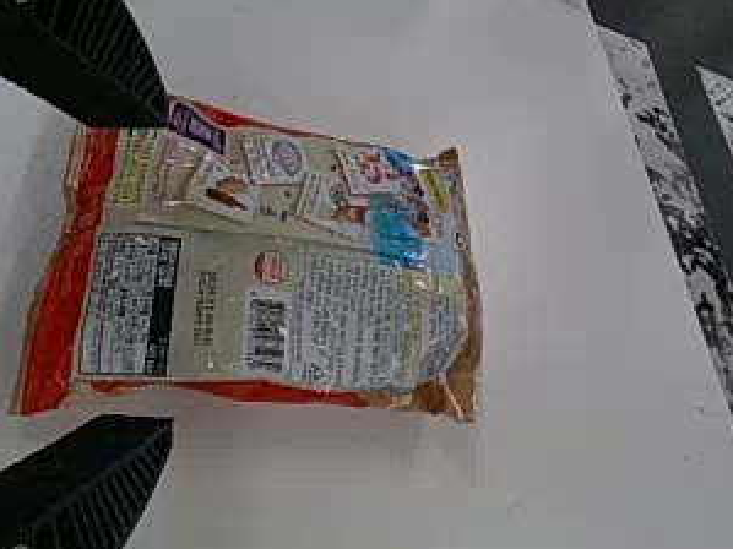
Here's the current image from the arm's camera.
Operator: So is pixel column 714, row 457 further from the camera than 70cm, would you say? Yes or no?
Robot: No.
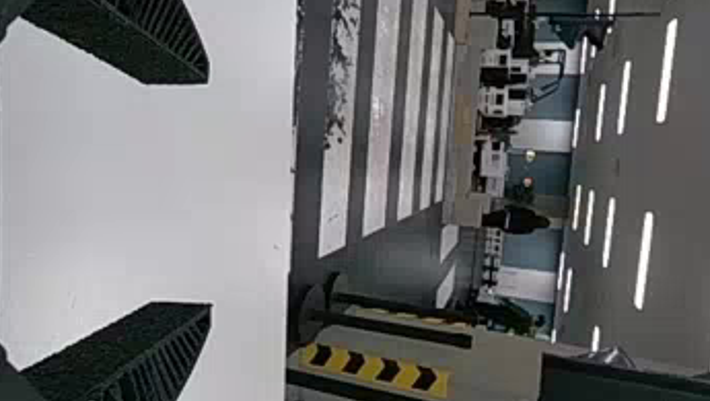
Operator: So is pixel column 453, row 219 further from the camera than 500cm, would you say? Yes or no?
Robot: Yes.
